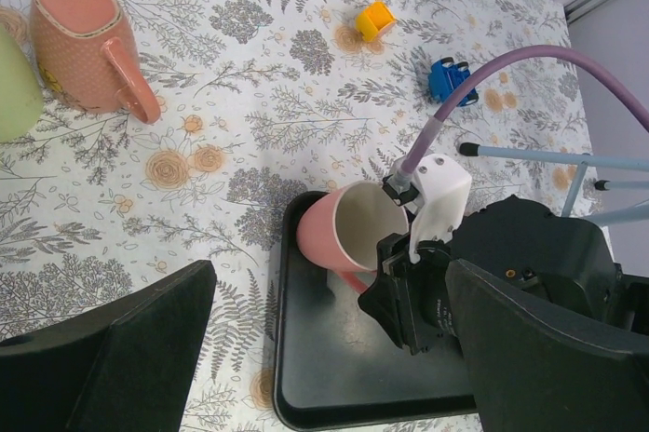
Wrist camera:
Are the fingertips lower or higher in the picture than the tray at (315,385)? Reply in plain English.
In the picture, the fingertips appear higher than the tray at (315,385).
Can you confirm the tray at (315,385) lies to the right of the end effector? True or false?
False
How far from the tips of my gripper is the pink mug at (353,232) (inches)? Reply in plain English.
Measured from the fingertips, the pink mug at (353,232) is 11.0 inches away.
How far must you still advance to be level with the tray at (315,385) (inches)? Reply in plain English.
Measured along the approach axis, the fingertips are short of the tray at (315,385) by 1.9 inches.
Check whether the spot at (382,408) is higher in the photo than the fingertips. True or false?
False.
